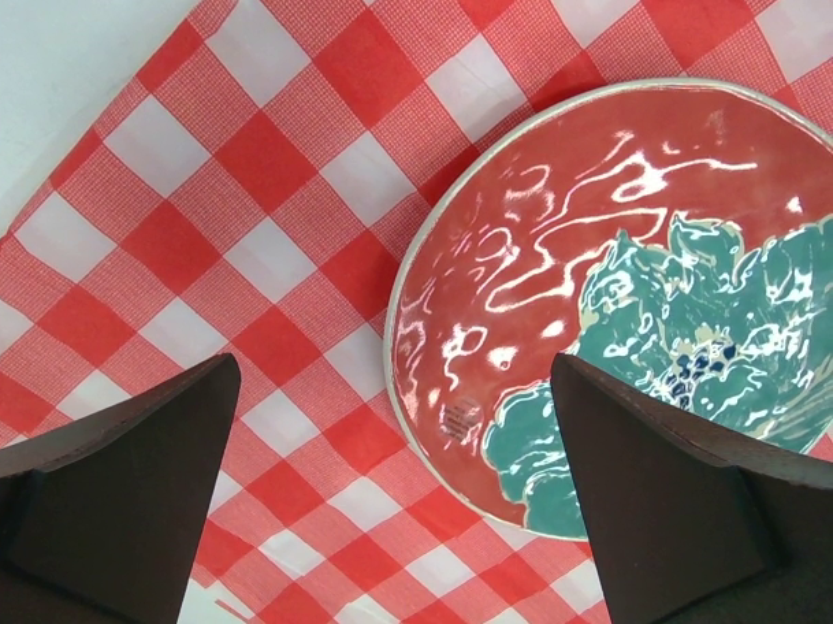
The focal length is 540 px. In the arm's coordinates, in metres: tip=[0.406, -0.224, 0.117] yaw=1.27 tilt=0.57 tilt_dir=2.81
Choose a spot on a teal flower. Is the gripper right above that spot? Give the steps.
Teal flower: at (716, 329)
Spot straight below the gripper: (392, 289)
Error right in the picture ≈ 0.150 m
Error up in the picture ≈ -0.026 m
Picture right, in the arm's axes = (cos(yaw), sin(yaw)) = (cos(1.27), sin(1.27)) = (0.296, 0.955)
Picture up, in the arm's axes = (-sin(yaw), cos(yaw)) = (-0.955, 0.296)
Move = error right * picture right + error up * picture up = 0.150 * (0.296, 0.955) + (-0.026) * (-0.955, 0.296) = (0.069, 0.136) m
Goal = tip + move = (0.406, -0.224) + (0.069, 0.136) = (0.475, -0.088) m
Distance to move = sqrt(0.069^2 + 0.136^2) = 0.153 m
Lined up (within 0.02 m)? 0.153 >= 0.02, so no
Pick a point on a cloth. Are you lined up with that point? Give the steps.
Cloth: at (238, 207)
Spot straight below the gripper: (392, 289)
Error right in the picture ≈ -0.065 m
Error up in the picture ≈ 0.032 m
Picture right, in the arm's axes = (cos(yaw), sin(yaw)) = (cos(1.27), sin(1.27)) = (0.296, 0.955)
Picture up, in the arm's axes = (-sin(yaw), cos(yaw)) = (-0.955, 0.296)
Move = error right * picture right + error up * picture up = -0.065 * (0.296, 0.955) + 0.032 * (-0.955, 0.296) = (-0.050, -0.053) m
Goal = tip + move = (0.406, -0.224) + (-0.050, -0.053) = (0.356, -0.277) m
Distance to move = sqrt((-0.050)^2 + (-0.053)^2) = 0.073 m
Lined up (within 0.02 m)? 0.073 >= 0.02, so no
